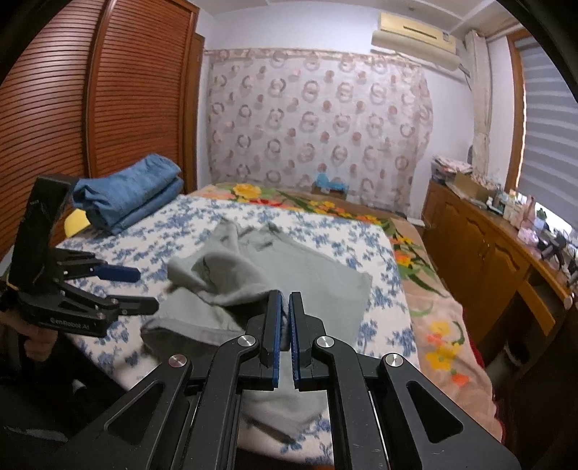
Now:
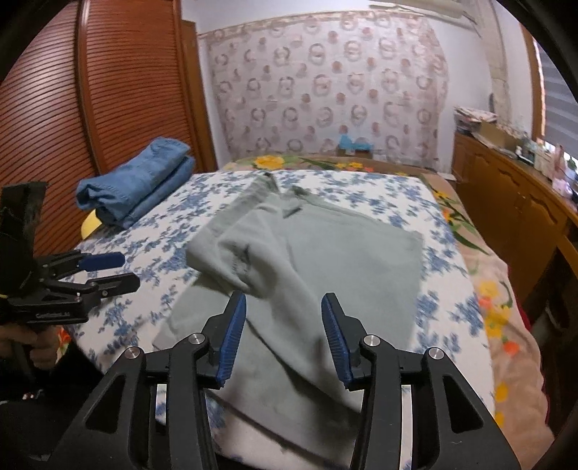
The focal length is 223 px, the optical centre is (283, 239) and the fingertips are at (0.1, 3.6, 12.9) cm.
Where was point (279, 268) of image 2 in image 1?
[248, 292]
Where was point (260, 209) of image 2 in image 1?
[238, 239]
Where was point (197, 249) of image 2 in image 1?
[182, 266]
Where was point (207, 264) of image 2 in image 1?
[189, 280]
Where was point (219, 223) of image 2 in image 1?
[201, 246]
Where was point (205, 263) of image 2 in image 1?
[187, 279]
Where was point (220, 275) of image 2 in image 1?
[199, 291]
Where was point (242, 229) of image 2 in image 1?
[221, 254]
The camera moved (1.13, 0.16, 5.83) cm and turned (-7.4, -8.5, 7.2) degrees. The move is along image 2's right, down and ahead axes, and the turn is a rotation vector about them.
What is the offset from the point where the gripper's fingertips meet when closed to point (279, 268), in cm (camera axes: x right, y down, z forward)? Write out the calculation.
Match in image 1: (248, 292)
Lens distortion: small
With the camera's turn undone = (248, 292) rotated by (7.4, 8.5, -7.2) degrees = (287, 264)
Disparity in x = 287 - 279 = 8 px, too small to triangulate
Estimated depth ~ 17.7 cm
Right of the camera = (x - centre x) * depth / focal length = (279 - 283) * 17.7 / 223 = -0.3 cm
Down from the camera = (y - centre y) * depth / focal length = (268 - 239) * 17.7 / 223 = 2.3 cm
From the fingertips = (right, down, depth) - fingertips = (-0.3, 2.3, 17.7) - (0.1, 3.6, 12.9) = (-0.4, -1.3, 4.8) cm
Between the fingers? no
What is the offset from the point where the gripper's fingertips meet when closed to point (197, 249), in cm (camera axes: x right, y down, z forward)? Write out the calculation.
Match in image 1: (182, 266)
Lens distortion: too large to triangulate
Estimated depth ~ 19.9 cm
Right of the camera ~ -8.0 cm
Down from the camera ~ 0.9 cm
From the fingertips = (right, down, depth) - fingertips = (-8.0, 0.9, 19.9) - (0.1, 3.6, 12.9) = (-8.1, -2.7, 7.0) cm
Between the fingers? no
